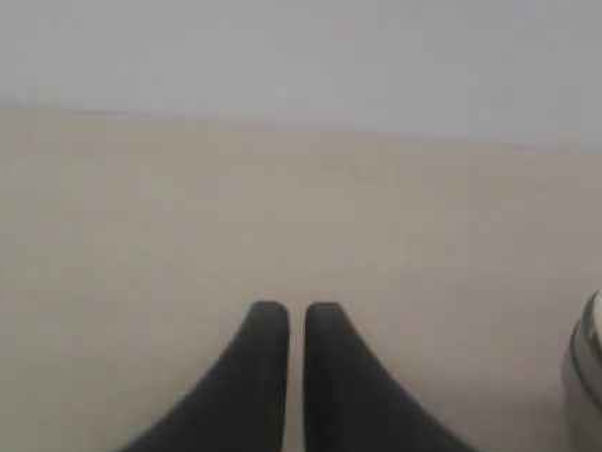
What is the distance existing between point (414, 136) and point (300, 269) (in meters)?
0.282

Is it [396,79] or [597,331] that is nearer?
[597,331]

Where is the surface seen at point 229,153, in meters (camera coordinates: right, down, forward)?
(-0.066, -0.067, 0.637)

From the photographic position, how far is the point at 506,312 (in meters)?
0.468

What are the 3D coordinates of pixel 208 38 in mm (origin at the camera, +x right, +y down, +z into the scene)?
(-87, -176, 645)

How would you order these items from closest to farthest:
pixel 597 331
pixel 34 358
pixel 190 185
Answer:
1. pixel 597 331
2. pixel 34 358
3. pixel 190 185

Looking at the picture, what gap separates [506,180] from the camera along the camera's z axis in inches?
25.46

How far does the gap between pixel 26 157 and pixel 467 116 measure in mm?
419

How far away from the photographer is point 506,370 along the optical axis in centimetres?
41.9

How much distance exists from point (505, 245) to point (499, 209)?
5.6 centimetres

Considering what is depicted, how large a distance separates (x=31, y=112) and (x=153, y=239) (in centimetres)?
25.7

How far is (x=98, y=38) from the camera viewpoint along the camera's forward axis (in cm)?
64.2

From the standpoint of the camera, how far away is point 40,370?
1.257 ft

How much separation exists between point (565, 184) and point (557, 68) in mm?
118

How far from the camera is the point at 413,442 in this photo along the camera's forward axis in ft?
0.250

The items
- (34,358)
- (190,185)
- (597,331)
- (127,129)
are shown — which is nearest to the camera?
(597,331)

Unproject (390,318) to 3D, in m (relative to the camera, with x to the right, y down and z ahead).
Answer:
(0.058, 0.059, 0.452)

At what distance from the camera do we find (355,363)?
0.096 meters

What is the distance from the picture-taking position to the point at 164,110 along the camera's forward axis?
0.685 metres

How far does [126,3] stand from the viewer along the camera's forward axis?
2.044ft

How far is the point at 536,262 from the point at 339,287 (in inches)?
6.34

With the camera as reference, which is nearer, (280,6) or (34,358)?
(34,358)

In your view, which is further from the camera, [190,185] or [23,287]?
[190,185]
